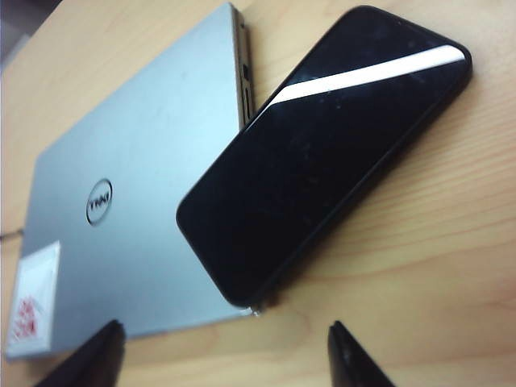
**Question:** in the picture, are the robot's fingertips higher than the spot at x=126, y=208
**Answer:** No.

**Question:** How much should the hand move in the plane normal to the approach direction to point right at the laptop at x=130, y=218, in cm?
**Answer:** 9.5 centimetres to the left; 8.1 centimetres down.

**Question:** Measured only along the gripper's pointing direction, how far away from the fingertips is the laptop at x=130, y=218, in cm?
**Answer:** 16.4 centimetres.

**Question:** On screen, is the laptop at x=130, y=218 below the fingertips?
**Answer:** No.

